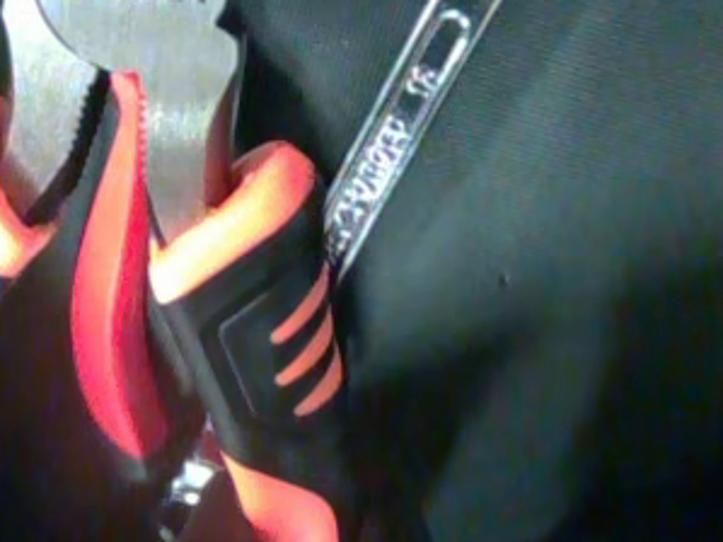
Estimate the distance between the camera and the point at (683,81).
[1] 3 inches [2] 2 inches [3] 5 inches
-> 3
Tell me the distance from the camera to the point at (504,168).
[1] 6 inches [2] 3 inches
-> 1
In terms of depth, which comes first from the camera: the point at (661,431) or the point at (402,134)?
[1] the point at (402,134) [2] the point at (661,431)
-> 1
So how far away from us is the point at (658,209) in this picture?
[1] 9 inches [2] 6 inches
-> 2
